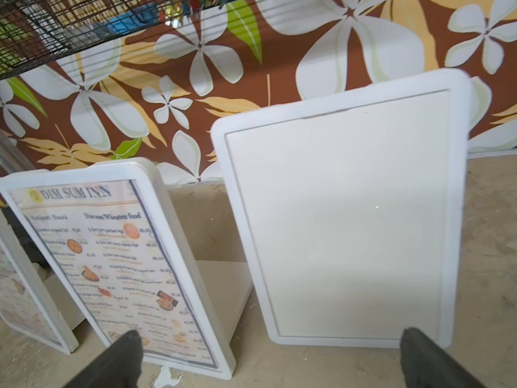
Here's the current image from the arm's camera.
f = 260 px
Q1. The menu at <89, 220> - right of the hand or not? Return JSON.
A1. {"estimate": false}

